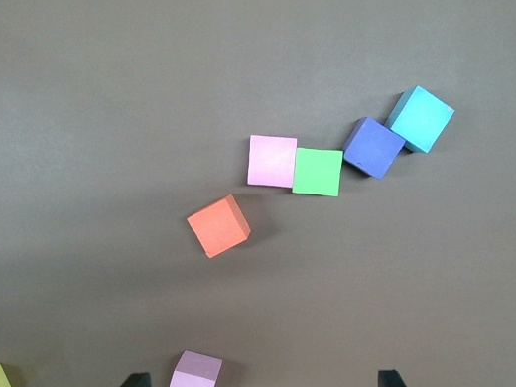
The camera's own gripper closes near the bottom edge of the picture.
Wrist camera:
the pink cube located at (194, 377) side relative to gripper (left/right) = Left.
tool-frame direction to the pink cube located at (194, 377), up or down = Down.
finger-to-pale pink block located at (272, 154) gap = 36.2 cm.
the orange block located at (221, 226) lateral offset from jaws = Left: 7.8 cm.
